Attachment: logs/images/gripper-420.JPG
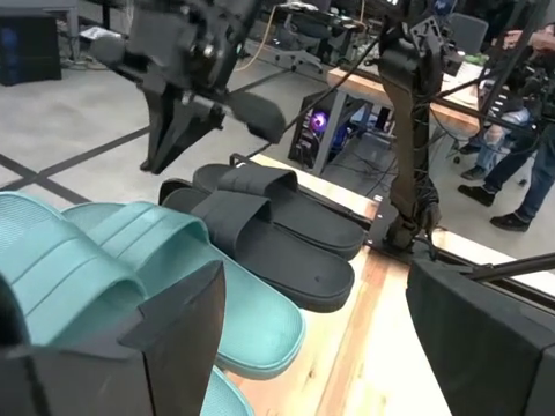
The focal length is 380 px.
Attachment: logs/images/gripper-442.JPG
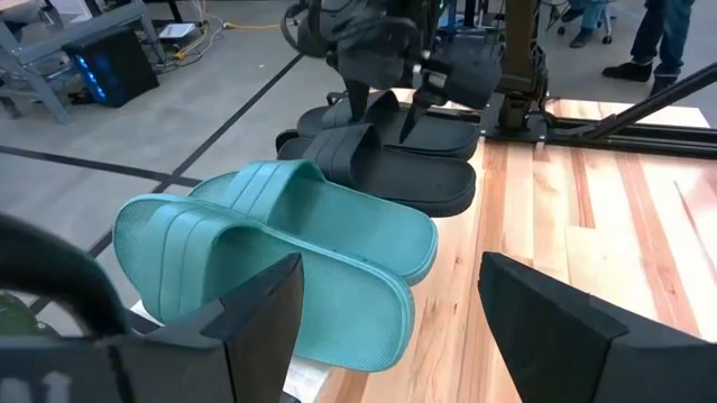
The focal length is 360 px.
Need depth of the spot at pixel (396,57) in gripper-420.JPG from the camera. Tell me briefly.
46.9 cm from the camera.

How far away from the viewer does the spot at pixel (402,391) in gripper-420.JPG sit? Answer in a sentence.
It's roughly 50.2 cm from the lens.

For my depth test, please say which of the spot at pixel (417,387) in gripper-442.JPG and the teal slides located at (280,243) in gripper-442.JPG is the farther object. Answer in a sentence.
The spot at pixel (417,387) in gripper-442.JPG, it's more distant.

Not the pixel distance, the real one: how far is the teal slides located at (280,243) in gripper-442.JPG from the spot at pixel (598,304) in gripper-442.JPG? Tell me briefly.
Straight line: 24.5 cm.

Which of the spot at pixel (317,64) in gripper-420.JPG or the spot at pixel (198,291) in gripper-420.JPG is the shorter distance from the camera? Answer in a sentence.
The spot at pixel (198,291) in gripper-420.JPG sits closer.

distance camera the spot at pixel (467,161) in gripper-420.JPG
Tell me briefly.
363.2 cm or so.

